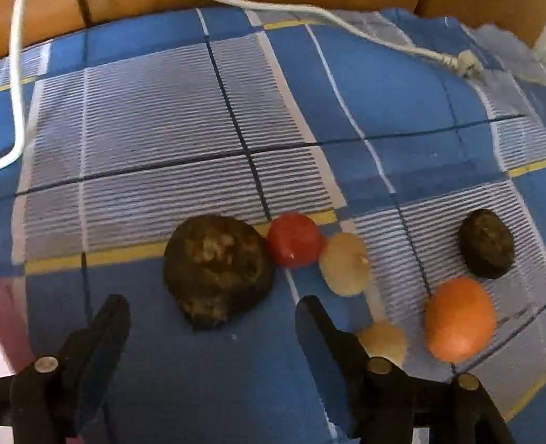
The distance between the lens and the dark lumpy round fruit located at (218, 271) is 122 mm.
Going straight from the spot at pixel (218, 113) to the dark lumpy round fruit located at (218, 271) covers 108 mm.
As the crow flies, the spot at pixel (122, 282) to the spot at pixel (199, 213) is 50 mm.
The spot at pixel (220, 37) and the spot at pixel (257, 33) are 29 mm apart.
Between the spot at pixel (254, 421) and the spot at pixel (15, 341), the distance is 106 mm.
The camera is separated from the spot at pixel (122, 282) by 133 mm.
Between the spot at pixel (254, 421) and the spot at pixel (220, 37), the greater distance from the camera belongs to the spot at pixel (220, 37).
